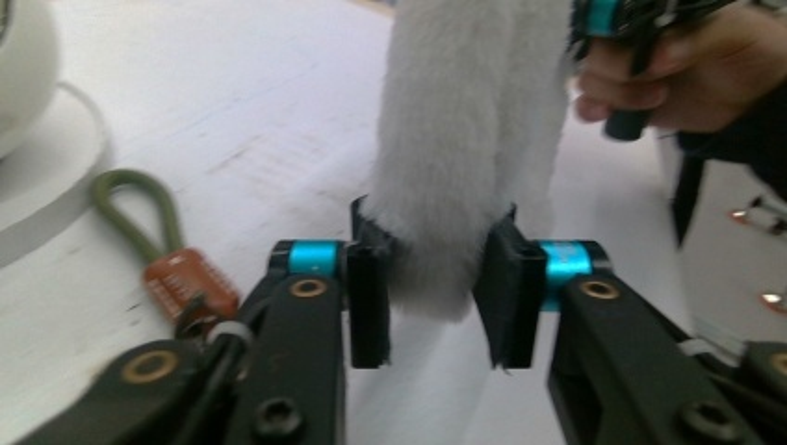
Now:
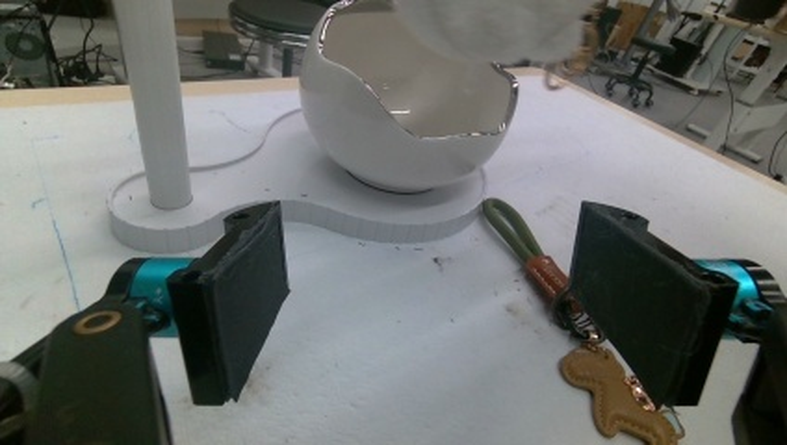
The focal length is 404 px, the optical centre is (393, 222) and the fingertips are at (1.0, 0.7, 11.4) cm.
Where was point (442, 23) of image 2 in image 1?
out of view
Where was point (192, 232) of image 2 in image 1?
out of view
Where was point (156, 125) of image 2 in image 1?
out of view
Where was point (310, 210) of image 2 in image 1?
out of view
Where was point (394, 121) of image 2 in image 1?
out of view
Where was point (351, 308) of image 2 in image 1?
out of view
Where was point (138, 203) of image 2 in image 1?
out of view
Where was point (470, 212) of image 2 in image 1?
[52, 206]
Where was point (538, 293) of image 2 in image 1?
[166, 319]
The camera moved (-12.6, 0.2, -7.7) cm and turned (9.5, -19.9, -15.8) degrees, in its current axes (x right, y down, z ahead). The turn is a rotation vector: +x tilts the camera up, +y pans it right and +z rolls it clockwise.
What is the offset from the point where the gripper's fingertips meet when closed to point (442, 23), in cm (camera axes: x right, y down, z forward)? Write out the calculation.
Same point in image 1: out of view, so can't triangulate
Depth: about 19.1 cm
Right of the camera = (x - centre x) * depth / focal length = (442 - 393) * 19.1 / 404 = 2.3 cm
Down from the camera = (y - centre y) * depth / focal length = (23 - 222) * 19.1 / 404 = -9.4 cm
From the fingertips = (right, down, depth) - fingertips = (2.3, -9.4, 19.1) - (1.0, 0.7, 11.4) = (1.3, -10.1, 7.7) cm
Between the fingers? no
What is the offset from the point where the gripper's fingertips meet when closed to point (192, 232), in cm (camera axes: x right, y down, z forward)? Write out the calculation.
Same point in image 1: out of view, so can't triangulate
Depth: about 20.7 cm
Right of the camera = (x - centre x) * depth / focal length = (192 - 393) * 20.7 / 404 = -10.3 cm
Down from the camera = (y - centre y) * depth / focal length = (232 - 222) * 20.7 / 404 = 0.5 cm
From the fingertips = (right, down, depth) - fingertips = (-10.3, 0.5, 20.7) - (1.0, 0.7, 11.4) = (-11.3, -0.2, 9.3) cm
Between the fingers? no
